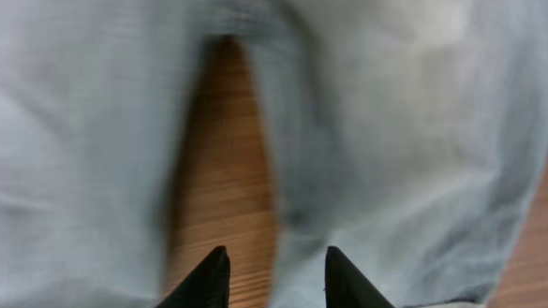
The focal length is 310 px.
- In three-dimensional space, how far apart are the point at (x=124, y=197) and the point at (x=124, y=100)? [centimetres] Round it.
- That's roughly 5 centimetres.
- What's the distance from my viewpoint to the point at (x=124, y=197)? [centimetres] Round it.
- It's 17 centimetres away.
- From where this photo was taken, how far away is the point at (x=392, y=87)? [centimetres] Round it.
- I'd estimate 19 centimetres.
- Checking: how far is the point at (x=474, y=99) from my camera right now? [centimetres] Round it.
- It's 21 centimetres away.
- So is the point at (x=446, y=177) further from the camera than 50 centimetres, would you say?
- no
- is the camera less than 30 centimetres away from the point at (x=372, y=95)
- yes
